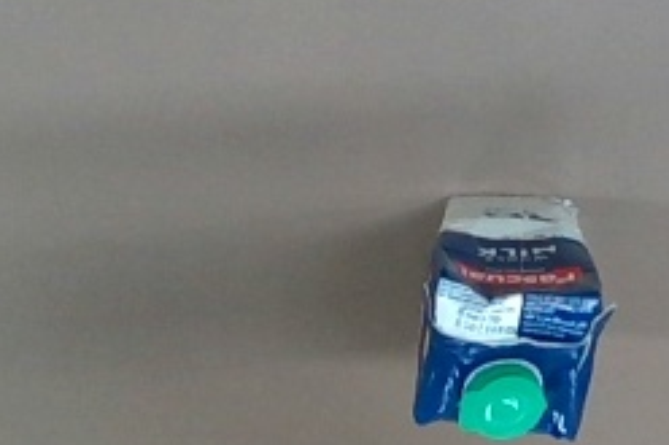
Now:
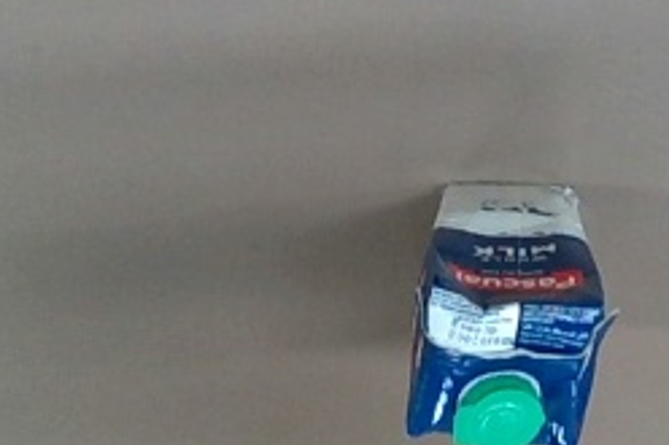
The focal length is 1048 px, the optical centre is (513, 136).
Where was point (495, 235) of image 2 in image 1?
[497, 238]
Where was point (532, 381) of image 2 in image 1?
[534, 369]
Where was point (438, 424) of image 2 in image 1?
[444, 412]
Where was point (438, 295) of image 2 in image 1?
[445, 286]
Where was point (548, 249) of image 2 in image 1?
[549, 250]
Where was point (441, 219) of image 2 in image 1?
[445, 225]
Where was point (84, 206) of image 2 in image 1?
[101, 217]
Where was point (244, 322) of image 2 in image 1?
[253, 330]
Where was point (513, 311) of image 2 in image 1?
[516, 301]
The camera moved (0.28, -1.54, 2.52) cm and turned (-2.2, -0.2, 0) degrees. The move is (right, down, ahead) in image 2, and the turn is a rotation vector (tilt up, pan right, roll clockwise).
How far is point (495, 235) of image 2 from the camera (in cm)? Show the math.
Match in image 1: (497, 238)
Lens distortion: small
Corrected for the turn = (497, 238) rotated by (2.2, 0.2, 0) degrees = (501, 198)
Parallax in y = 198 - 235 = -37 px
Pixels from centre = 198 - 136 = 62 px
Depth = (focal length * move down - pixels from centre * move ahead) / parallax = (1048 * (-1.54) - 62 * 2.52) / (-37) = (-1613.92 - 156.24) / (-37) = -1770.16 / (-37) = 47.8 cm
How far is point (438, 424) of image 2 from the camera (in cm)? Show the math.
Match in image 1: (444, 412)
Lens distortion: small
Corrected for the turn = (444, 412) rotated by (2.2, 0.2, 0) degrees = (448, 369)
Parallax in y = 369 - 424 = -55 px
Pixels from centre = 369 - 136 = 233 px
Depth = (focal length * move down - pixels from centre * move ahead) / parallax = (1048 * (-1.54) - 233 * 2.52) / (-55) = (-1613.92 - 587.16) / (-55) = -2201.08 / (-55) = 40.0 cm
